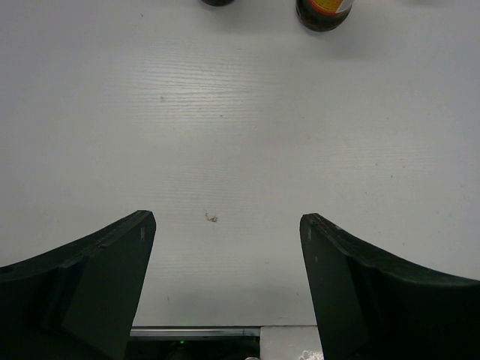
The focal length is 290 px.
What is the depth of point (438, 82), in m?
0.368
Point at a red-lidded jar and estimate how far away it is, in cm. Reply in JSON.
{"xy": [320, 15], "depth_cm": 32.5}
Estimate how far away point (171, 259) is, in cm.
36.5
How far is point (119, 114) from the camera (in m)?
0.359
